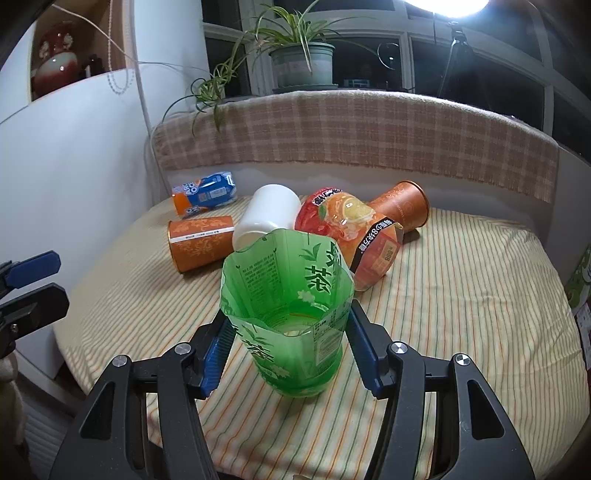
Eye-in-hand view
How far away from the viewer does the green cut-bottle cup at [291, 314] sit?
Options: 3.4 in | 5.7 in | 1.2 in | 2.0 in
5.7 in

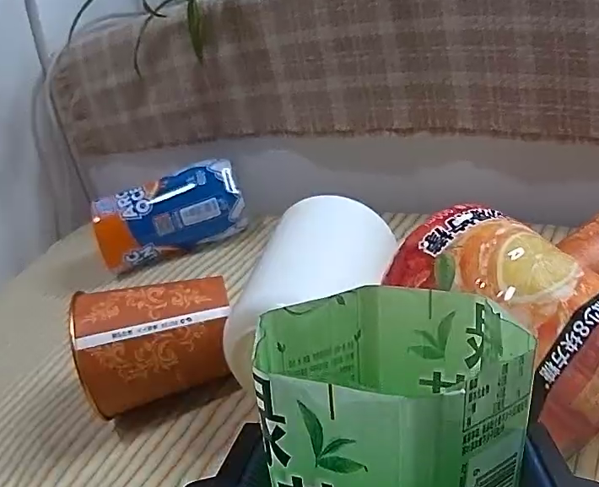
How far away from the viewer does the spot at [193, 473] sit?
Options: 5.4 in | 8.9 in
8.9 in

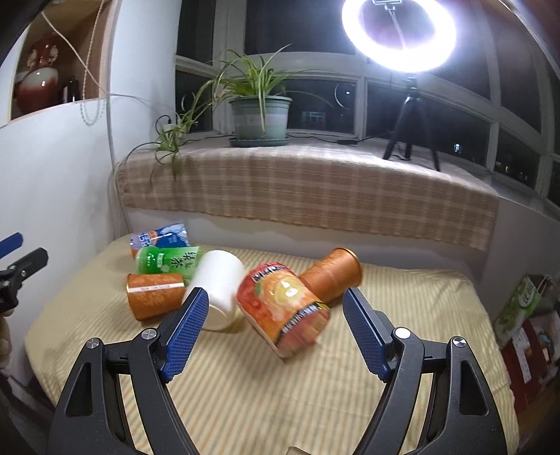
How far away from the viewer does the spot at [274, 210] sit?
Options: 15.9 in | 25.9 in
15.9 in

